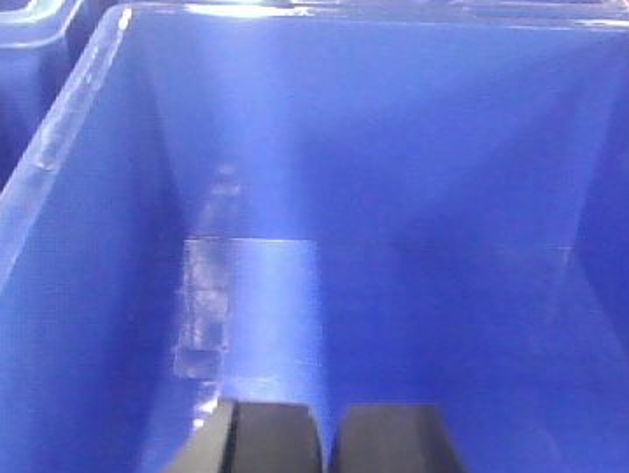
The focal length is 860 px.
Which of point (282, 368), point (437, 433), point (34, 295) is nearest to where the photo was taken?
point (437, 433)

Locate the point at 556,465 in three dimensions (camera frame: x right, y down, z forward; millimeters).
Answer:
(128, 121, 461)

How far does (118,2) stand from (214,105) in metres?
0.090

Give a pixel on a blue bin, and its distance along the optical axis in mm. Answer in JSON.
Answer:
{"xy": [25, 400], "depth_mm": 321}

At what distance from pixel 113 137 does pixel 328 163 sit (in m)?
0.178

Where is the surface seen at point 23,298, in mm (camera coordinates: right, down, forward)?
(-108, 23, 320)

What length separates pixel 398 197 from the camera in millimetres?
615

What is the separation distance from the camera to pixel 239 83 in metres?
0.572

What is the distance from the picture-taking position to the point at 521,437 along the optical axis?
47.7cm

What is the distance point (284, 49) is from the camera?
562mm

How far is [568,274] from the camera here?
61.1cm

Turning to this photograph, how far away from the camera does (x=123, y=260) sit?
494mm

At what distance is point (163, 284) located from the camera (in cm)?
57.5

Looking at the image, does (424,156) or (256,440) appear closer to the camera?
(256,440)

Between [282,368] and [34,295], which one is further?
[282,368]

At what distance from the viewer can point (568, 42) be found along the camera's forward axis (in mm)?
565

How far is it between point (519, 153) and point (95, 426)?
34.0 centimetres

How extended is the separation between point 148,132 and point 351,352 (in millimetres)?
192
